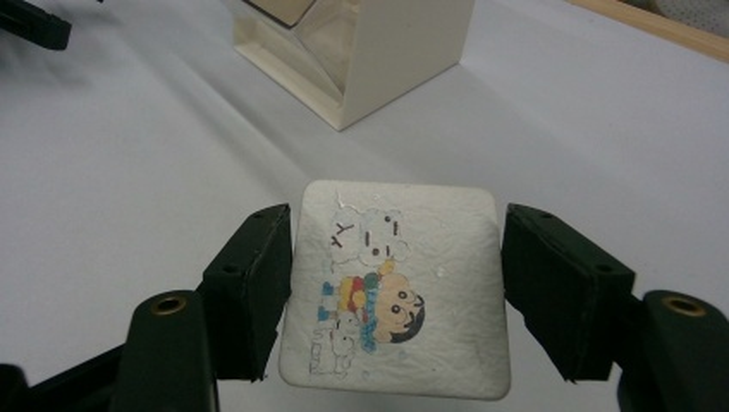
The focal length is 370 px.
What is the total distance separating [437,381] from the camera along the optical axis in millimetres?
79

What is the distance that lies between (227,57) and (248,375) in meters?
0.291

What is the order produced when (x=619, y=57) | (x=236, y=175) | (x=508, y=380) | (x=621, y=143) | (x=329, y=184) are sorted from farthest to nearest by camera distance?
(x=619, y=57), (x=621, y=143), (x=236, y=175), (x=329, y=184), (x=508, y=380)

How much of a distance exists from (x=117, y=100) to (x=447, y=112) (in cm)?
23.6

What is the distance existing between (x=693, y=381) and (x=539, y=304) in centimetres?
3.2

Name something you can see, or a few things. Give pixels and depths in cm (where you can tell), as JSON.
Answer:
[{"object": "white square tile", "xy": [404, 342], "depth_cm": 8.2}, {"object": "clear box", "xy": [379, 52]}]

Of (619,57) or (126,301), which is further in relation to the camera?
(619,57)

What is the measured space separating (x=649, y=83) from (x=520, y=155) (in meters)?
0.147

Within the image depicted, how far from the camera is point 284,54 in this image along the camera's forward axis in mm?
290

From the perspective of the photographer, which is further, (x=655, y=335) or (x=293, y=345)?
(x=293, y=345)

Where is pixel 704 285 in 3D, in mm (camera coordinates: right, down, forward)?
(169, 39, 184)

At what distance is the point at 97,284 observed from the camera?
180 millimetres

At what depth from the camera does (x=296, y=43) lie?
0.630ft

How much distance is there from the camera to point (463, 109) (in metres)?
0.264

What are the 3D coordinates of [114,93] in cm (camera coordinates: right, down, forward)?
(-18.2, -8.3, 27.1)

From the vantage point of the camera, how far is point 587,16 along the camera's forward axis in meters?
0.351

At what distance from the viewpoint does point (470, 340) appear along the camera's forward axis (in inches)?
3.24

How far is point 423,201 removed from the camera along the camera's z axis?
9.8 centimetres
